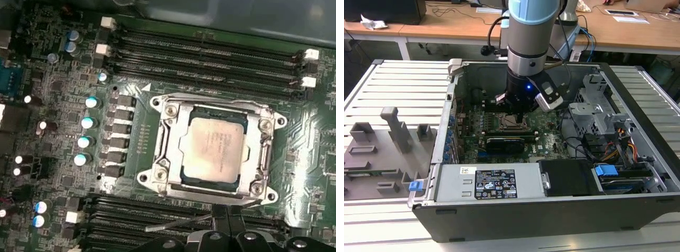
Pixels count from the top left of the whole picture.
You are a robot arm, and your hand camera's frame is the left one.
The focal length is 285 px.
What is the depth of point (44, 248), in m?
0.20
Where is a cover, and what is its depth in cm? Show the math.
Position in the image: (262, 152)
Endpoints: (155, 143), (271, 156)
Apparent size = √((271 − 155)² + (156 − 143)²) = 117 px
True size ≈ 8.4 cm
Distance = focal length × true size ÷ apparent size = 285 × 8.4 ÷ 117 = 20.5 cm
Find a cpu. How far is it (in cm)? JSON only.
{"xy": [214, 149], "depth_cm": 20.1}
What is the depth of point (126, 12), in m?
0.21
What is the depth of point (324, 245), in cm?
9.9
